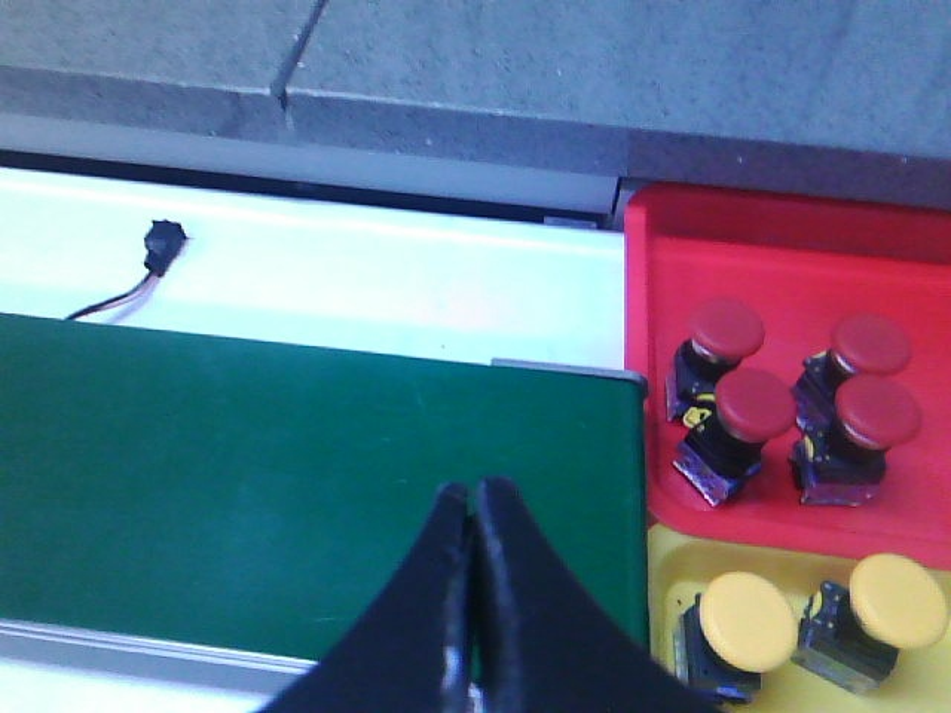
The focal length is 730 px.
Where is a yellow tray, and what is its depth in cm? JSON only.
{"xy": [685, 563], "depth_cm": 36.4}
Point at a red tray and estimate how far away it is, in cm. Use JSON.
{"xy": [810, 260], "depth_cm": 50.4}
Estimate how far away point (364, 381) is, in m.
0.360
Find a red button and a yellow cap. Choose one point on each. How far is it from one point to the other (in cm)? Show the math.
Red button: at (754, 401), depth ≈ 34.6 cm
Yellow cap: at (748, 620), depth ≈ 28.7 cm
Offset in the image plane ≈ 8.4 cm
Depth offset = 34.6 - 28.7 = 5.9 cm
Total distance = √(offset in the image plane² + depth offset²) = √(8.4² + 5.9²) = 10.3 cm
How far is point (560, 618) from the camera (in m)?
0.075
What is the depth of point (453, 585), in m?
0.082
